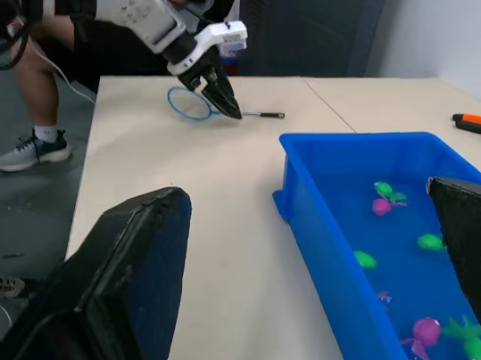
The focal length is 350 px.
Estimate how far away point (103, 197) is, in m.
0.360
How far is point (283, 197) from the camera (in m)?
0.354
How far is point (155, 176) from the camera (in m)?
0.399
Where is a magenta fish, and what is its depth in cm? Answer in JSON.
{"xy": [427, 328], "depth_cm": 25.2}
